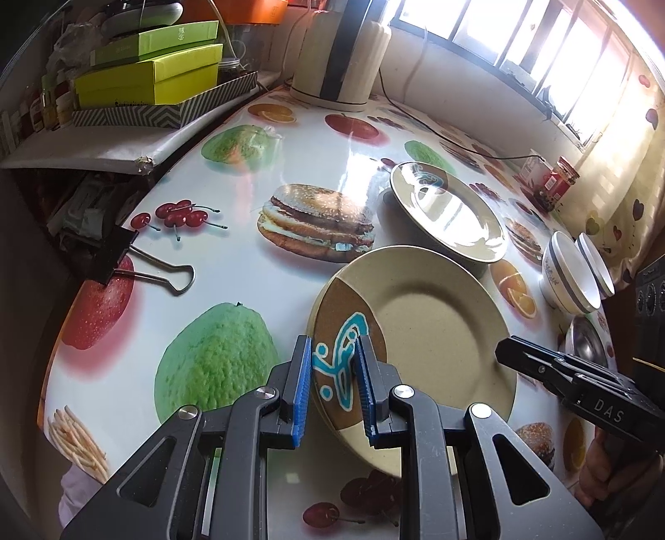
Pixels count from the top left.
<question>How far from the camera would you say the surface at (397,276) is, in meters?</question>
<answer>0.156</answer>
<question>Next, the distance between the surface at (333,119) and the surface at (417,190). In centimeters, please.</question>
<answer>18.7</answer>
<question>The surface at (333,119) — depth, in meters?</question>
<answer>0.330</answer>
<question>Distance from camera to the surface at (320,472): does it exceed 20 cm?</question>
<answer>nope</answer>
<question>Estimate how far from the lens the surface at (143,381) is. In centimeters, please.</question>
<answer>10.7</answer>
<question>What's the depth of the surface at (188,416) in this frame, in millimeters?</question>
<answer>61</answer>
